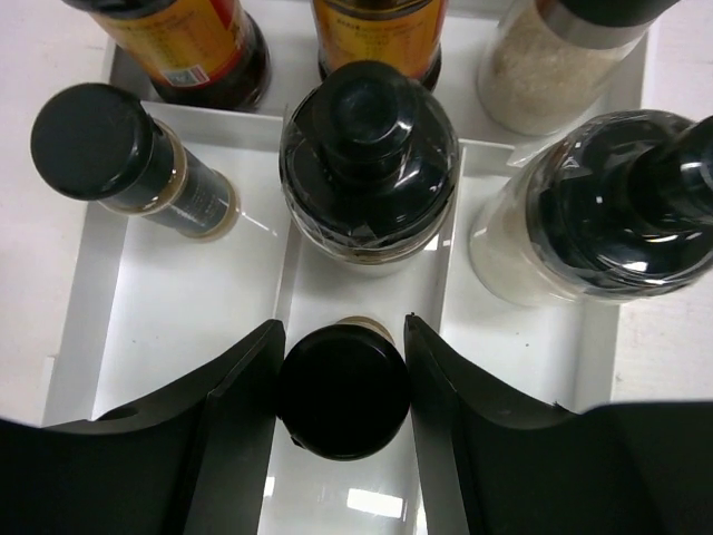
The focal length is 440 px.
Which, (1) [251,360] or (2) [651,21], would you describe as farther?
(2) [651,21]

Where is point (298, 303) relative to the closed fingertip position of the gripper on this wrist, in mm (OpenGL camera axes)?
(-28, 1, -93)

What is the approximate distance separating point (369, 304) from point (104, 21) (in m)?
0.170

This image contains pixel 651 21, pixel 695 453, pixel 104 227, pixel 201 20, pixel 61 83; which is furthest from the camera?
pixel 61 83

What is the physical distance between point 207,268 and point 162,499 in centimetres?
19.8

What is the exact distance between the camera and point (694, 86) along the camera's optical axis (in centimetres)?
24.7

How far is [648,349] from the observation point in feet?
0.774

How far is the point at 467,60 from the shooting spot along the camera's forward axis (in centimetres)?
25.1

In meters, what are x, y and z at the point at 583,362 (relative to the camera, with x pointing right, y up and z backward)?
(0.118, -0.048, -0.229)

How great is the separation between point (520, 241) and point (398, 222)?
52mm

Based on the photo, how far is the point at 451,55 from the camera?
0.827 ft

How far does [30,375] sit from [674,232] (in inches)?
12.36

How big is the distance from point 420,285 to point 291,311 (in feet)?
0.237

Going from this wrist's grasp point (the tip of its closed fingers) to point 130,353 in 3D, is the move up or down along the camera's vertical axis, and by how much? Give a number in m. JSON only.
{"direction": "down", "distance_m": 0.027}

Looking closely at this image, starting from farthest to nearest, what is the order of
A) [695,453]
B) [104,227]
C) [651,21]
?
[104,227] → [651,21] → [695,453]

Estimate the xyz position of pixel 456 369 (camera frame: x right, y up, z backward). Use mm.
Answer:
(22, -22, -97)

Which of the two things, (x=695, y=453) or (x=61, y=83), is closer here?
(x=695, y=453)

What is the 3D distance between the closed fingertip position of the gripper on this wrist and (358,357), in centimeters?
2.1

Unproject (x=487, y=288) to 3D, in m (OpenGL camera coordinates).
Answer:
(0.069, -0.009, -0.235)

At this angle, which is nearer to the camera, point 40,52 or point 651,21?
point 651,21

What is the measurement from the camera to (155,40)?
0.572ft

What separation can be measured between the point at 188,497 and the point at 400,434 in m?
0.182

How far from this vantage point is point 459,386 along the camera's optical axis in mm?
87

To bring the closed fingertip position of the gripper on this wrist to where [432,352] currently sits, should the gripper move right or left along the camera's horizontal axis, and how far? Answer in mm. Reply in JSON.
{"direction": "right", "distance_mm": 23}

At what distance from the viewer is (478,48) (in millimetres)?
252

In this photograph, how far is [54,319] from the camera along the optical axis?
0.252 meters

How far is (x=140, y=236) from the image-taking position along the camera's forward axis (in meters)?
0.250
